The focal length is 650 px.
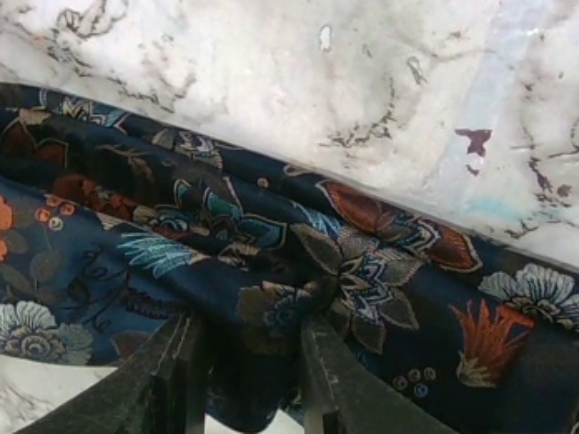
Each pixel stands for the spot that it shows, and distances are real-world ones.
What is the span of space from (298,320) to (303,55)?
0.057 m

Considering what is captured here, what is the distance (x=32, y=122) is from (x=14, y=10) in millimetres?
39

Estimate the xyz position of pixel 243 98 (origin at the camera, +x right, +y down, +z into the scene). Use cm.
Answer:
(-1.1, -2.7, 15.4)

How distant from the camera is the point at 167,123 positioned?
166 mm

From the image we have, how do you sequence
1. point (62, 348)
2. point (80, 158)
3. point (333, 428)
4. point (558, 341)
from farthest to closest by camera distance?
point (80, 158) → point (62, 348) → point (558, 341) → point (333, 428)

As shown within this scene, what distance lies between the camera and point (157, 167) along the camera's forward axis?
0.162 metres

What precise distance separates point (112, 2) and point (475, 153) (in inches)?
3.92

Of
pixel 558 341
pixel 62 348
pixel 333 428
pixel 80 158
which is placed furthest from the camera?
pixel 80 158

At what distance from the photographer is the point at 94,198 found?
0.166 meters

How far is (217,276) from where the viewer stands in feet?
0.432

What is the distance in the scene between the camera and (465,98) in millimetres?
128

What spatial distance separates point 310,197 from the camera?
14.6 cm

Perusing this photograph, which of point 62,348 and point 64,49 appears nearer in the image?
point 62,348

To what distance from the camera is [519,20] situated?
120 millimetres

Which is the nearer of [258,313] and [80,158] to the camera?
[258,313]

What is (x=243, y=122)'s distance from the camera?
0.155m

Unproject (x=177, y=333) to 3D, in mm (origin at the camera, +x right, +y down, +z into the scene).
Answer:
(-22, 23, 126)

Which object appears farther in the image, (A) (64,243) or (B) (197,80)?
(B) (197,80)

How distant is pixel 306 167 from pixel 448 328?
48 millimetres

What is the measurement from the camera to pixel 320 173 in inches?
5.83

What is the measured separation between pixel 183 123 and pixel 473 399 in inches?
3.71

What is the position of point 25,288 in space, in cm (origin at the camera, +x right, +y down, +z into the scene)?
(-5.7, 1.6, 13.9)

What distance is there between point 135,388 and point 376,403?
3.5cm
